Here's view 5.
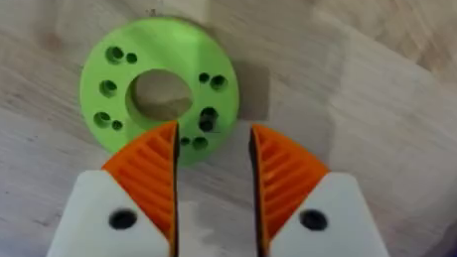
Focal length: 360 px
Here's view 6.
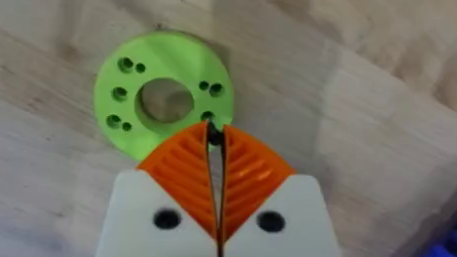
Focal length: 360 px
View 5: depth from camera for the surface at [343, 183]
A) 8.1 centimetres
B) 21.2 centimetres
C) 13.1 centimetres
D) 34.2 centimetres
C)
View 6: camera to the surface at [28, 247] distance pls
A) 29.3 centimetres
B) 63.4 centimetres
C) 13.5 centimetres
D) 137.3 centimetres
A)
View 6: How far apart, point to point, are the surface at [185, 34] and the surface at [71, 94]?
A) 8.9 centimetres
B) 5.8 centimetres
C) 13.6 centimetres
A)
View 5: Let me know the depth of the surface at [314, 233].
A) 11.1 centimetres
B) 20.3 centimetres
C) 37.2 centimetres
A)
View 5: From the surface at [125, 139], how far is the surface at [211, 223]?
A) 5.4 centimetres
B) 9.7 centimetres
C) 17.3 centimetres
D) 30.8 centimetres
B)
